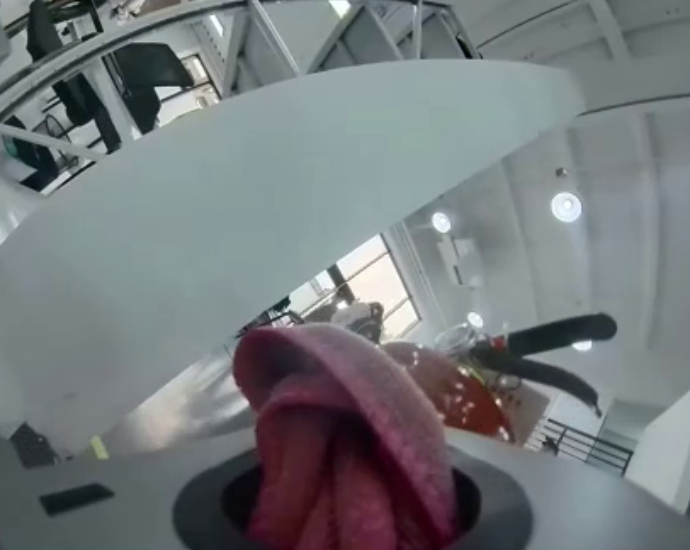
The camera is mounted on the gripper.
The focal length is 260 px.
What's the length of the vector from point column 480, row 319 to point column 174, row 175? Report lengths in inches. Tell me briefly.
Roughly 309.1 inches in a straight line.
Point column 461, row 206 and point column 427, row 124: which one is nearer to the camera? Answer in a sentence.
Point column 427, row 124 is the nearer one.
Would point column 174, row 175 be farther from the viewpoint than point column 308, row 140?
No.
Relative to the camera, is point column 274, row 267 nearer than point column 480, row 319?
Yes.
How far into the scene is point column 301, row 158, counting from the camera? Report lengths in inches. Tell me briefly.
About 14.6 inches.
